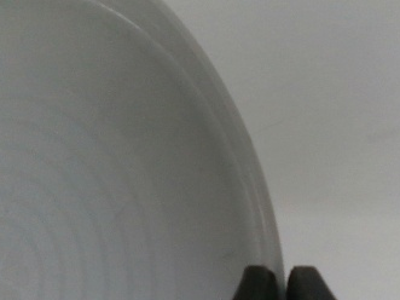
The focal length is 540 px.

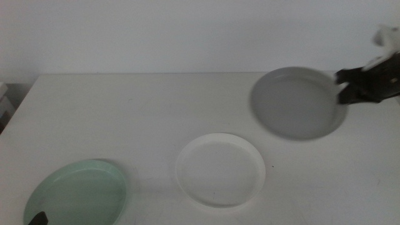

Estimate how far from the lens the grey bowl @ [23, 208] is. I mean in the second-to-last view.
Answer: 17.2 cm.
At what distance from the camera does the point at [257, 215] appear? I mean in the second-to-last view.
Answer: 26.4 cm.
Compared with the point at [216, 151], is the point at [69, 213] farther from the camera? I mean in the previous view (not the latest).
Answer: No.
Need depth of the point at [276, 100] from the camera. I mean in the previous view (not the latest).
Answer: 27.1 cm.
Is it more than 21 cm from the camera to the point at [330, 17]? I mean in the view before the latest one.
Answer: Yes.
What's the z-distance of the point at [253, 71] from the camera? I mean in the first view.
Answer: 27.8 cm.
